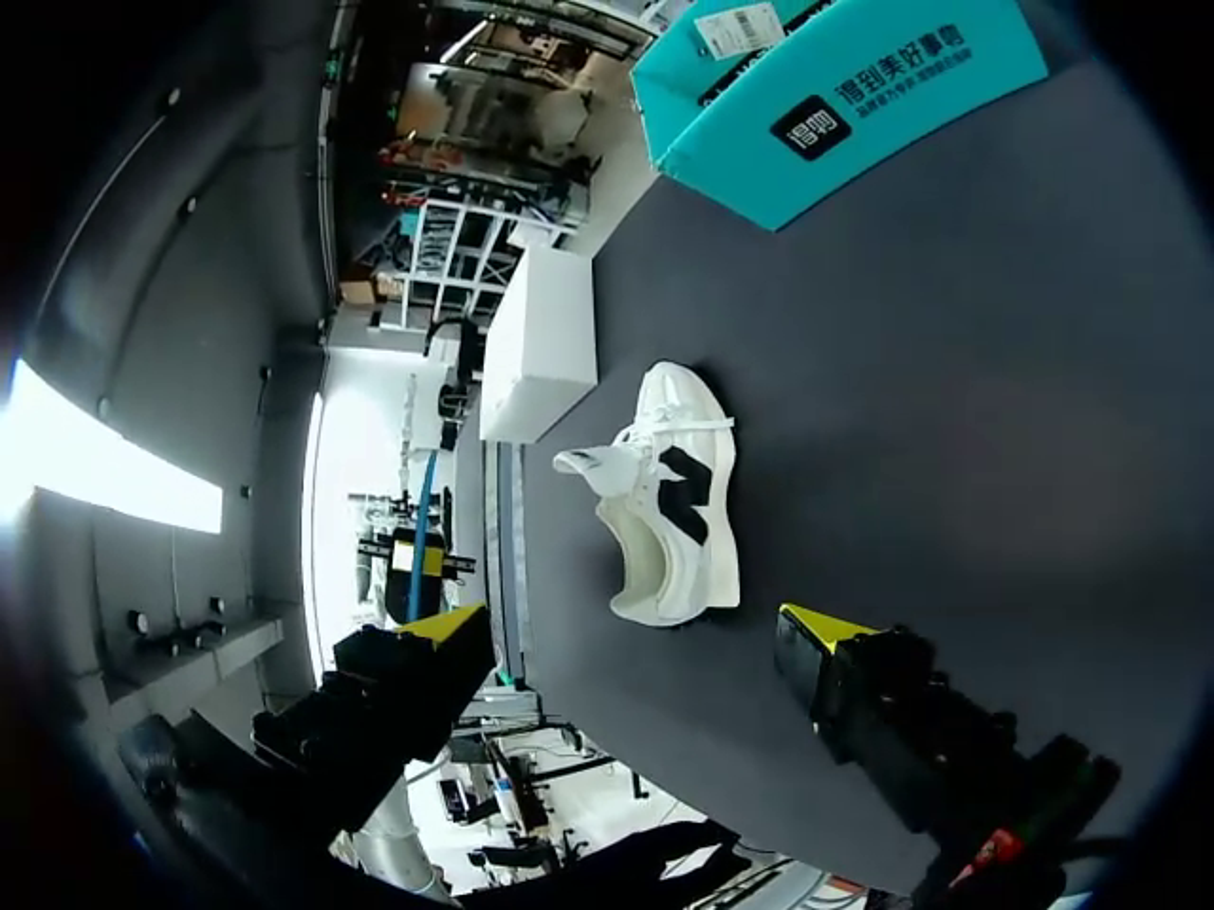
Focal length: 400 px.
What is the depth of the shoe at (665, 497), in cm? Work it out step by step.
Real size ≈ 20.8 cm
Opposite edges: (634, 420), (710, 608)
Apparent size = sqrt((710 - 634)^2 + (608 - 420)^2) = 203 px
Distance from the camera = focal length * real size / apparent size = 400 * 20.8 / 203 = 41.0 cm
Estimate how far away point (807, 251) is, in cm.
32.2
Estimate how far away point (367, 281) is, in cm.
352.7
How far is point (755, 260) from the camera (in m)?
0.381
